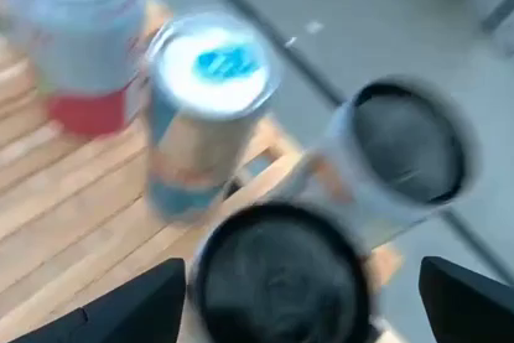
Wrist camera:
Operator: Tell me if the can at (213,77) is wider than 3.3 cm. (yes/no)
Robot: yes
Operator: Looking at this photo, what's the depth of the can at (213,77) in centimeters? Use a full sentence.
Robot: Along the camera's viewing axis, the can at (213,77) is 16.1 cm out.
